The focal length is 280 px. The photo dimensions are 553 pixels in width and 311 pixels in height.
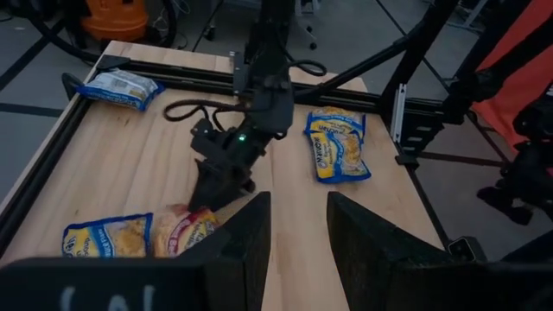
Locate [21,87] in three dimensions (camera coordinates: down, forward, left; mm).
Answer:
(-439, 1726, 1603)

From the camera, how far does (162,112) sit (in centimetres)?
62.4

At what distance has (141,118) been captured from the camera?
1.962ft

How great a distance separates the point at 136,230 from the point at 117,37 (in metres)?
2.179

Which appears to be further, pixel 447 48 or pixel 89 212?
pixel 447 48

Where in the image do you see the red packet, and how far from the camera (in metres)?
(187, 229), 0.402 metres

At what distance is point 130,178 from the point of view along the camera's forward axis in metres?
0.497

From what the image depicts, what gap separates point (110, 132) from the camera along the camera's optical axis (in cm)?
55.5

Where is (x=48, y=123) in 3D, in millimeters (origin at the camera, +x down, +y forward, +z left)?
(-202, 1595, 1323)

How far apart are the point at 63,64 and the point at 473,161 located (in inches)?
126.97

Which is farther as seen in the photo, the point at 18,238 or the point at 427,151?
the point at 427,151

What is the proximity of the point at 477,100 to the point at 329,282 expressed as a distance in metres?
0.713

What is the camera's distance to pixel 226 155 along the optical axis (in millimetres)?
391

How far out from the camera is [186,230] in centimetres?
40.1

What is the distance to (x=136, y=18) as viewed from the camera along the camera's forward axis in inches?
81.06

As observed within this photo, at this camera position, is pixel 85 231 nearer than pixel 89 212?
Yes

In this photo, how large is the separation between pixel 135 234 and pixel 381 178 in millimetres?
507

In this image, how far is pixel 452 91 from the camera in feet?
2.768
